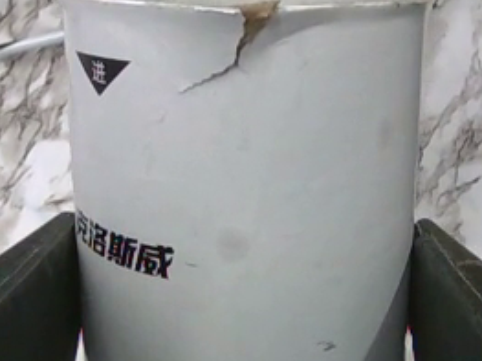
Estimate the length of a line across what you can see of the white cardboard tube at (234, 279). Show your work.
Actual size ~ 5.5 cm
Endpoints: (83, 279), (402, 279)
Size in the image = 402 - 83 = 319 px
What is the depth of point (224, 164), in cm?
10.3
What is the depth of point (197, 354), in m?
0.11
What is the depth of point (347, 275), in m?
0.11
